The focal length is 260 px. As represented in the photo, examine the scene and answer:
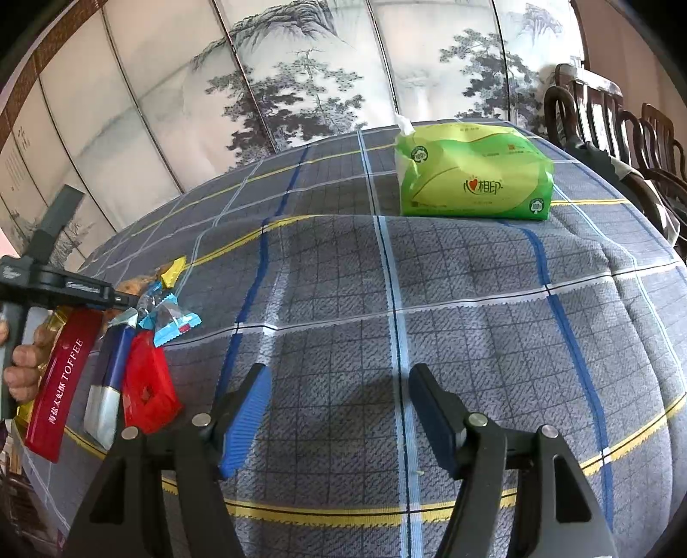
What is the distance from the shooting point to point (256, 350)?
0.157 meters

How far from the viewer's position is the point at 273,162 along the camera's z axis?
0.445 meters

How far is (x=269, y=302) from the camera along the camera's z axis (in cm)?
18.3

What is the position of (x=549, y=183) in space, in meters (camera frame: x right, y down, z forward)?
(0.162, -0.088, 0.140)

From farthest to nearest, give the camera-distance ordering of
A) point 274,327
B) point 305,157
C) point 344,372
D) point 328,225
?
point 305,157
point 328,225
point 274,327
point 344,372

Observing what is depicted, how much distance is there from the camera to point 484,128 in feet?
0.534

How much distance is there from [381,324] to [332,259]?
0.068 m

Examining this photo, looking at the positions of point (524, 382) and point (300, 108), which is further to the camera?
point (300, 108)

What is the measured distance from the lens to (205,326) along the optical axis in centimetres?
18.6

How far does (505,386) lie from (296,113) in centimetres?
99.6

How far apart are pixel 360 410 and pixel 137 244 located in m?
0.533

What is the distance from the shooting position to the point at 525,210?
0.165 meters

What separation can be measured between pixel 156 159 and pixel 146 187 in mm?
156

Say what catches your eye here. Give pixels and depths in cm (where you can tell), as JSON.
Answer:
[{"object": "red packet", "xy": [148, 382], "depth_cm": 14.9}, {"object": "toffee box", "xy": [60, 378]}, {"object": "dark blue stick pack", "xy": [107, 382]}, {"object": "green tissue pack", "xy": [472, 172], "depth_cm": 16.2}]

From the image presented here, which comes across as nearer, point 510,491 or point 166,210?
point 510,491

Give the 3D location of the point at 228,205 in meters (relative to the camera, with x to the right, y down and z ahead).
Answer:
(-0.163, -0.135, 0.351)

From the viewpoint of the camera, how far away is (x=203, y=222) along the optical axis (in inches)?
13.38

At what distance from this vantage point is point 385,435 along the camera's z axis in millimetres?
107
